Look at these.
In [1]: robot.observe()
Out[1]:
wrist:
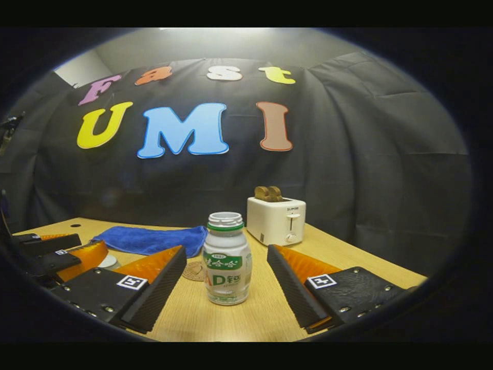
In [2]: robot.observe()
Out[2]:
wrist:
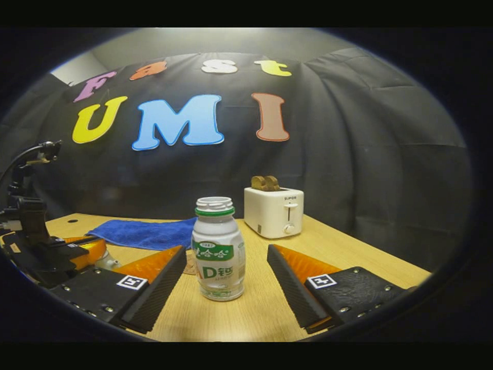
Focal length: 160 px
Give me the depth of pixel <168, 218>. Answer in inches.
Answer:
About 21.7 inches from the camera.
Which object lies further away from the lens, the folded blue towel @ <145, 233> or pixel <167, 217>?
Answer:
Pixel <167, 217> sits farther back.
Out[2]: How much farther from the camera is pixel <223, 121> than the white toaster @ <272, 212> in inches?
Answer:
by 5.8 inches
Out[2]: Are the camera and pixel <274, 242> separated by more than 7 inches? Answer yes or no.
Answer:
yes
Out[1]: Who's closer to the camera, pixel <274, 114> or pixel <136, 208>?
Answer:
Should be pixel <136, 208>.
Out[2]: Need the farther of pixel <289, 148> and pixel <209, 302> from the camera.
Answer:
Looks like pixel <289, 148>.
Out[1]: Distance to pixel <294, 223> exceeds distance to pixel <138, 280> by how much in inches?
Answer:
14.3 inches.
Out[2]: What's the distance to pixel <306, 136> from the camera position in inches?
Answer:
Its depth is about 24.5 inches.
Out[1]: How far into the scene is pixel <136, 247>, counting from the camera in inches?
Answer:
11.6 inches or so.
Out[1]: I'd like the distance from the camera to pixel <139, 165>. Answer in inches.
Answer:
Depth: 20.4 inches.
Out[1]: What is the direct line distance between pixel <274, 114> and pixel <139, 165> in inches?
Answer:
Straight line: 24.7 inches.
